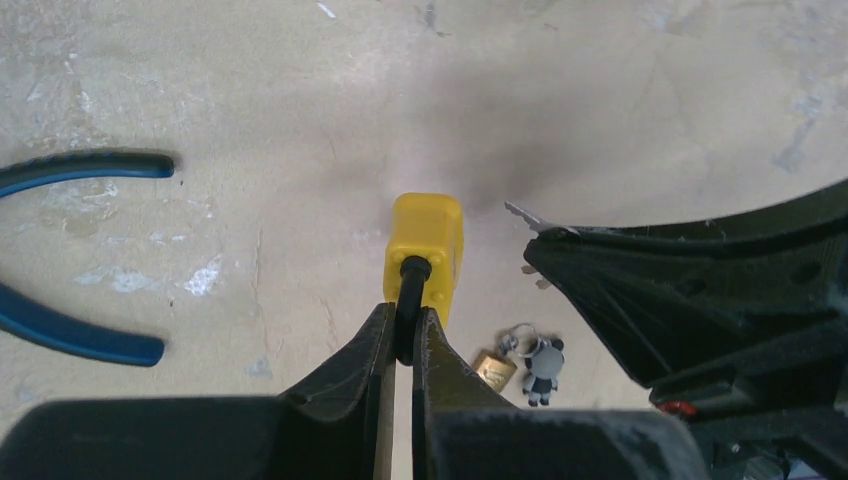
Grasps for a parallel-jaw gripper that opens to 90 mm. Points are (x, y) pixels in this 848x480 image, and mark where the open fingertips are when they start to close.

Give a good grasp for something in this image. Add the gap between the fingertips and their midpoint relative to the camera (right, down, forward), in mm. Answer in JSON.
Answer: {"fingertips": [[519, 341], [561, 385]], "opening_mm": 67, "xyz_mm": [86, 94, 335]}

